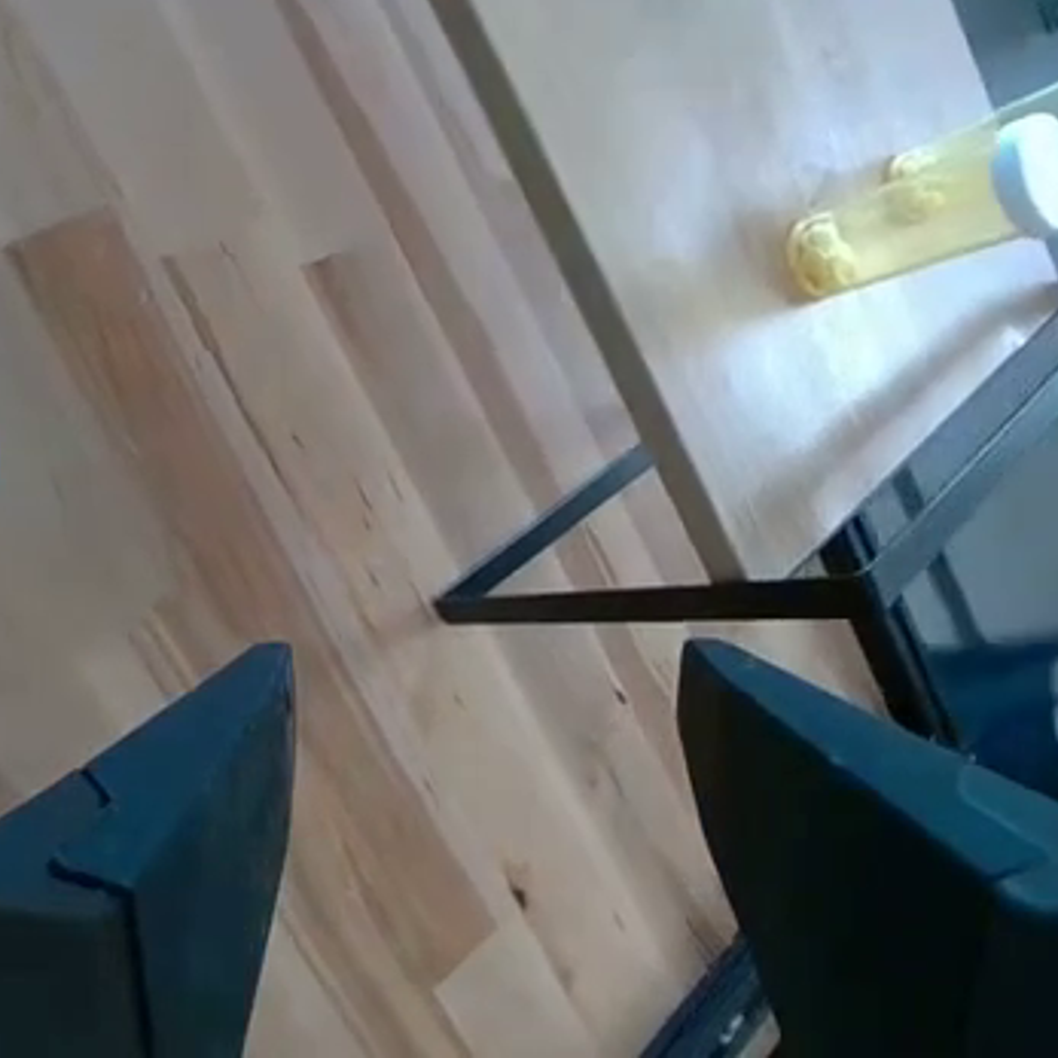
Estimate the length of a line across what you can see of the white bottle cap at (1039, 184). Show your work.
True span: about 2.5 cm
Opposite edges: (1024, 120), (1052, 233)
Span in pixels = sqrt((1052 - 1024)^2 + (233 - 120)^2) = 116 px
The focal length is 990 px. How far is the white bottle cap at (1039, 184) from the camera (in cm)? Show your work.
Distance = focal length * true span / span in pixels = 990 * 2.5 / 116 = 21.3 cm
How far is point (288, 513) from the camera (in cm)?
34.1
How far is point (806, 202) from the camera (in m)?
0.273
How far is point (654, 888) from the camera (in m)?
0.414
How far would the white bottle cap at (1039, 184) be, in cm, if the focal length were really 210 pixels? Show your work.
Distance = focal length * true span / span in pixels = 210 * 2.5 / 116 = 4.5 cm
